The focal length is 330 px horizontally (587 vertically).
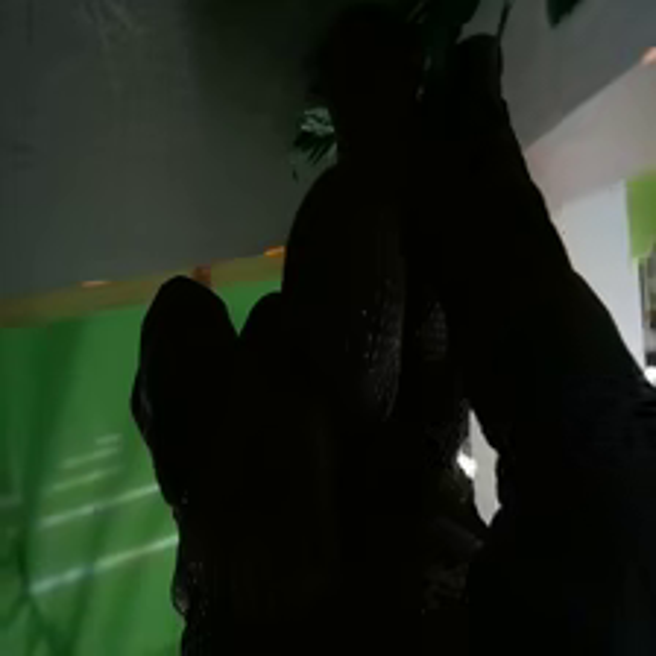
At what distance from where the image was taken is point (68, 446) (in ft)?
3.706

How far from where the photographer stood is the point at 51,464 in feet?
3.653

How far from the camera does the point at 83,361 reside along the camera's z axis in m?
1.147

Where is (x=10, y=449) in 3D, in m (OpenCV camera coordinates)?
(-1.056, 0.229, 1.081)

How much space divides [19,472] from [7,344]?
0.796 feet

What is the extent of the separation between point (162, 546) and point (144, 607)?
0.133m

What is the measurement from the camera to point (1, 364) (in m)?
1.079

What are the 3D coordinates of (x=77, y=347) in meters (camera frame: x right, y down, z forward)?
(-0.884, 0.042, 1.143)

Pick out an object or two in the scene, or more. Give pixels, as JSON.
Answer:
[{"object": "green sprig", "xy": [314, 136]}]

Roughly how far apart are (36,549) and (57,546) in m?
0.055

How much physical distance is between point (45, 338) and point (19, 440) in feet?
0.664

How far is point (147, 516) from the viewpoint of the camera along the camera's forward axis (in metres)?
1.193

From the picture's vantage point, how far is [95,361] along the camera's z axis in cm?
115.8

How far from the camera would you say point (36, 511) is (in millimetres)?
1099

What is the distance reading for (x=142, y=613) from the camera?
118.5cm
